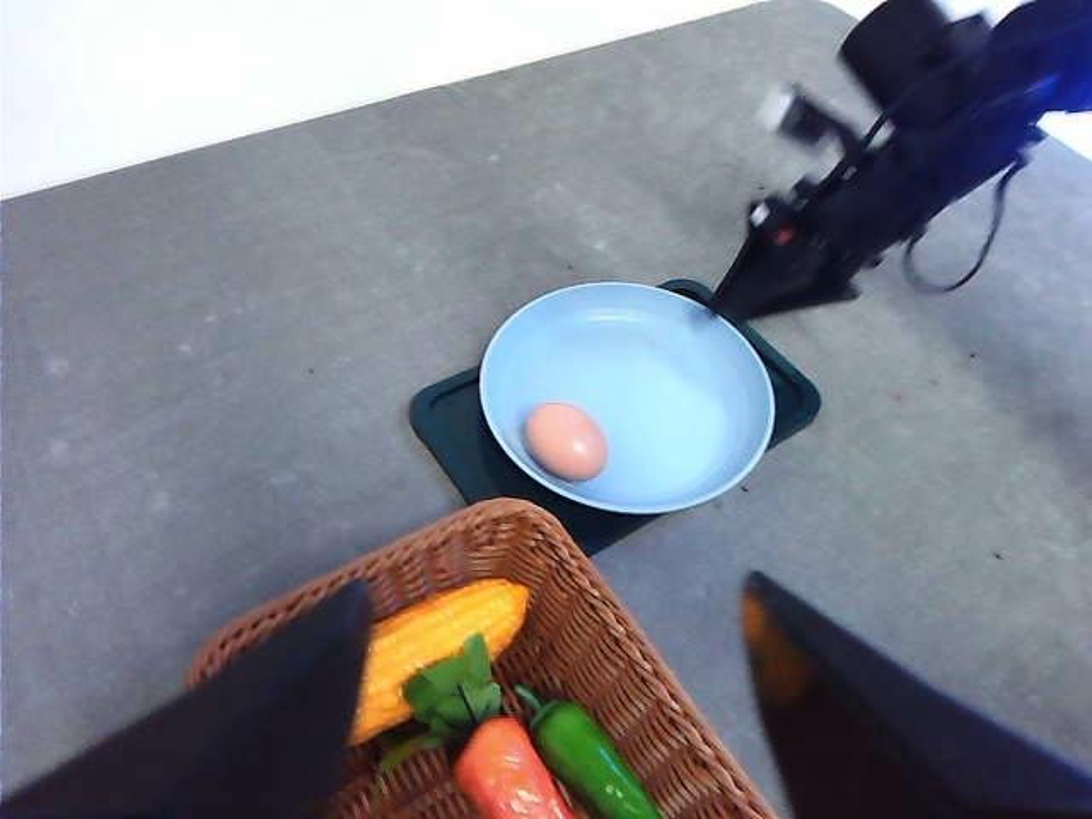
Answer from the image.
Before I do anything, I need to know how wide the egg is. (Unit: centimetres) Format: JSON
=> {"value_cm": 5.1}
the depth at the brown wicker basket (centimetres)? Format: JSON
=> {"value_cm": 41.0}
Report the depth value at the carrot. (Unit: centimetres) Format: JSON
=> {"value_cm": 35.4}
